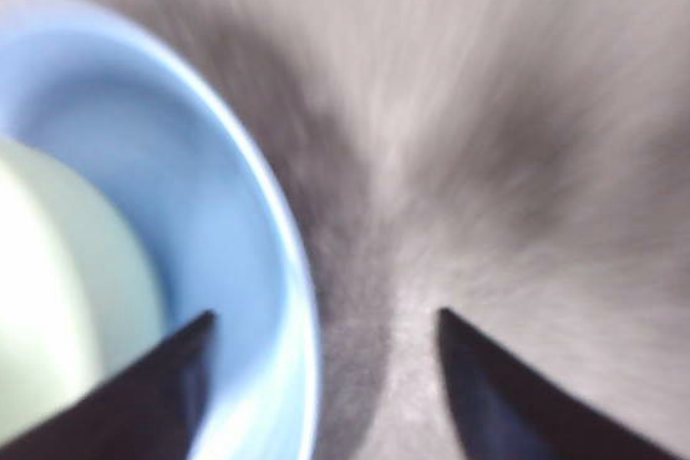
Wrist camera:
Prompt: Along the approach direction, how far is the blue plate at (x=270, y=257) past the fingertips?
Response: 4.3 cm from the fingertips.

Prompt: Looking at the image, how far left or right of the fingertips is the green bowl at (x=29, y=308)?
Response: My estimate is 9.3 cm left.

Prompt: Compared with the jaws, is the blue plate at (x=270, y=257) on the left or the right?
Response: I'm going with left.

Prompt: Tell me whether the jaws would still fall short of the green bowl at (x=29, y=308) once pushed 9 cm along their axis. Reply YES or NO.
Response: NO

